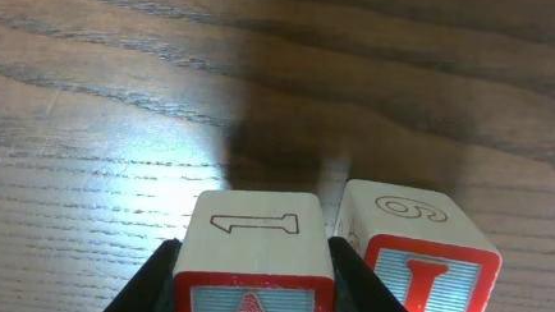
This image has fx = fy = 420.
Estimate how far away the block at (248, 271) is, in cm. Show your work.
Actual size: about 2.9 cm
Opposite edges: (174, 271), (333, 271)
Apparent size = 333 - 174 = 159 px
Depth = focal length * actual size / apparent size = 420 * 2.9 / 159 = 7.7 cm
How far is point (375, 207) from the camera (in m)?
0.102
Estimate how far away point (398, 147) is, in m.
0.115
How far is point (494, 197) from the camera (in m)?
0.117
